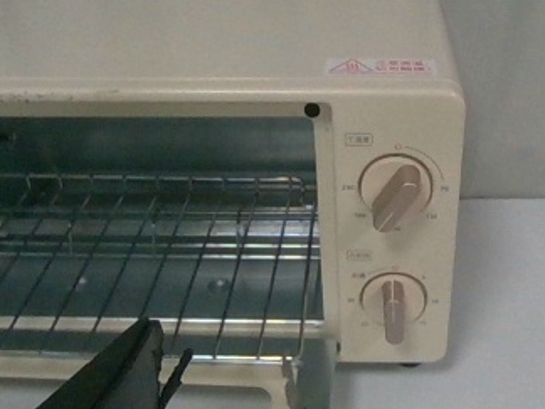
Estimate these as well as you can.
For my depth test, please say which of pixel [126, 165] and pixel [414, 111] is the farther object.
pixel [126, 165]

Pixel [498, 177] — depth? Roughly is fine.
577 millimeters

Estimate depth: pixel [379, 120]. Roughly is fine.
310 millimeters

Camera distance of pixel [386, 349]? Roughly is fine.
397 millimeters

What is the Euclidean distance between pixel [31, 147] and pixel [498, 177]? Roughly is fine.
392 millimeters

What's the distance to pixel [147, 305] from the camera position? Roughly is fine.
436 millimeters

